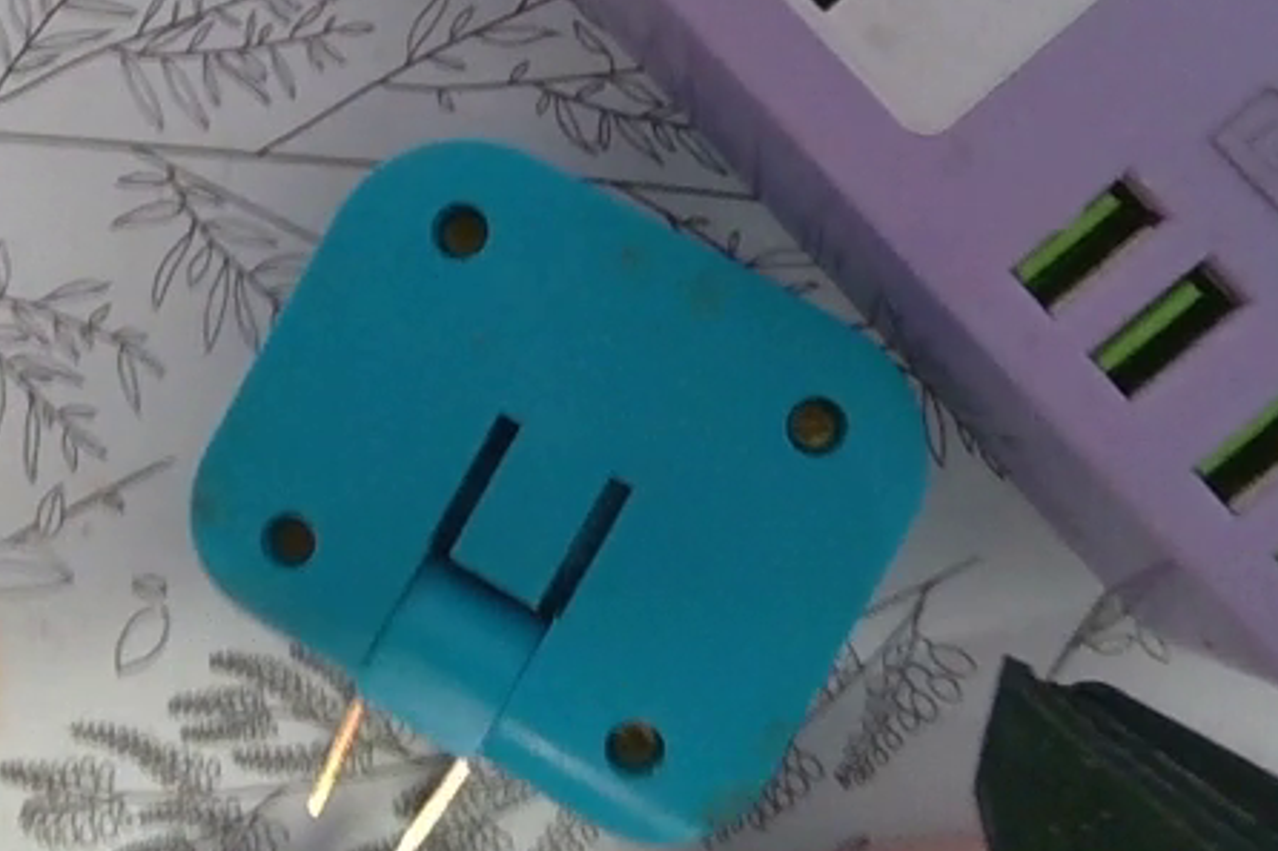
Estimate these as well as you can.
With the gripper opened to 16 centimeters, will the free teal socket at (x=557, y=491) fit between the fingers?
yep

